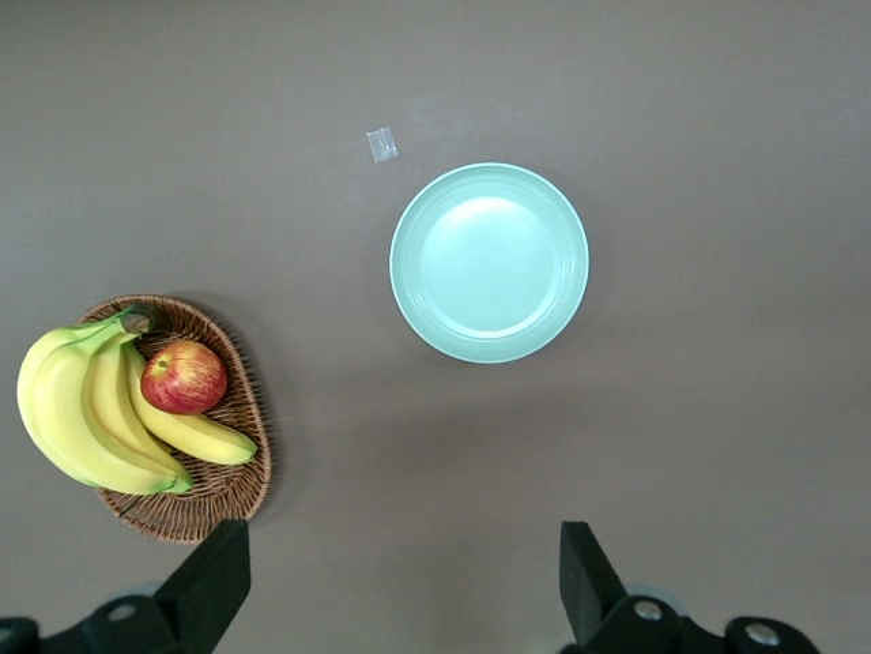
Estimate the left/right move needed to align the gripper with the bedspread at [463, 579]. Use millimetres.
can't see any bedspread
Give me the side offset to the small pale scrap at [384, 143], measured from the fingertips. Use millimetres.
45 millimeters to the left
